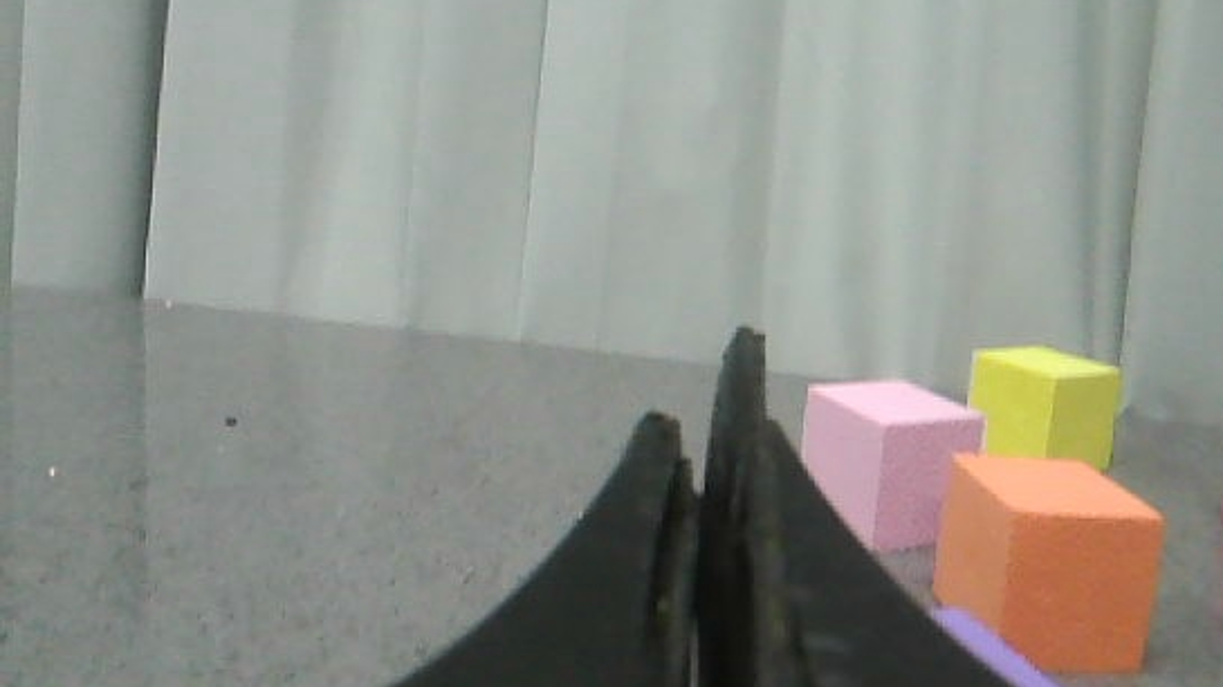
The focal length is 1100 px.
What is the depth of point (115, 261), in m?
0.857
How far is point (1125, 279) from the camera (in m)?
0.800
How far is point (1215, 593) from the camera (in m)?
0.494
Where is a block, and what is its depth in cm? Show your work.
Position in the image: (1049, 548)
Endpoints: (936, 551), (1159, 576)
Apparent span = √((1159 − 936)² + (576 − 551)²) = 224 px
Actual span ≈ 8.6 cm
Depth = focal length × actual span ÷ apparent span = 1100 × 8.6 ÷ 224 = 42.2 cm
